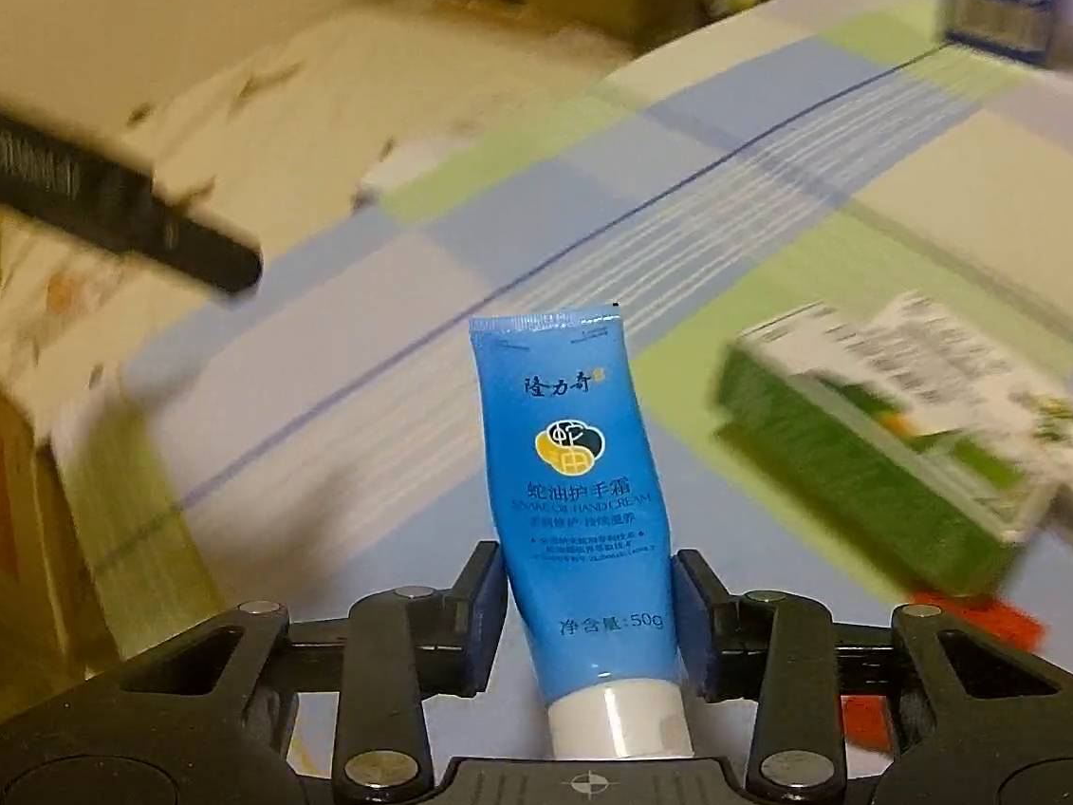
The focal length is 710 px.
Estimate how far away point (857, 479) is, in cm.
19.9
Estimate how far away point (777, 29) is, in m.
0.479
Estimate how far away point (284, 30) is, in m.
1.368
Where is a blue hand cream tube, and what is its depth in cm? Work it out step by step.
Location: (577, 501)
Edges: (504, 550), (667, 523)
Span in the image = √((667 - 504)² + (550 - 523)²) = 165 px
Actual span ≈ 3.1 cm
Distance = focal length × actual span / span in the image = 710 × 3.1 / 165 = 13.3 cm
